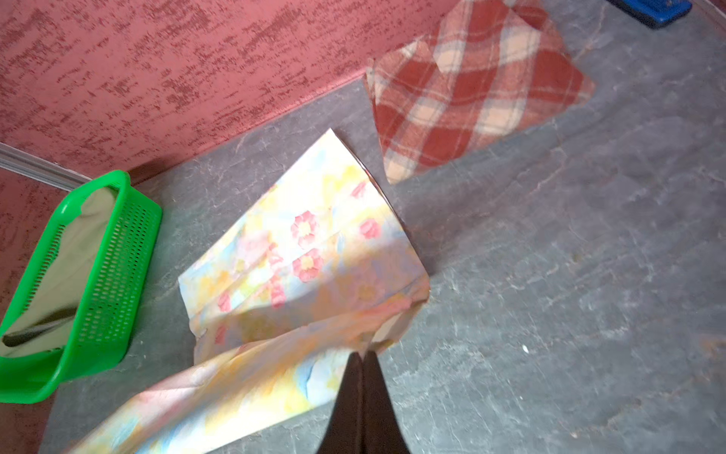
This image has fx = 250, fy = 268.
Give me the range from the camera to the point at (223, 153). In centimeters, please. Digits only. 55.9
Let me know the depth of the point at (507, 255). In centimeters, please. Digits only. 27.9
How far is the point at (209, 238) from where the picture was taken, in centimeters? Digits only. 48.3
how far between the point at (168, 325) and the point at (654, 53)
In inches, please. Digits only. 30.4
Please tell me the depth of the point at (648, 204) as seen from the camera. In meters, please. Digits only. 0.245
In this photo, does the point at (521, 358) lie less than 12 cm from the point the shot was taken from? No
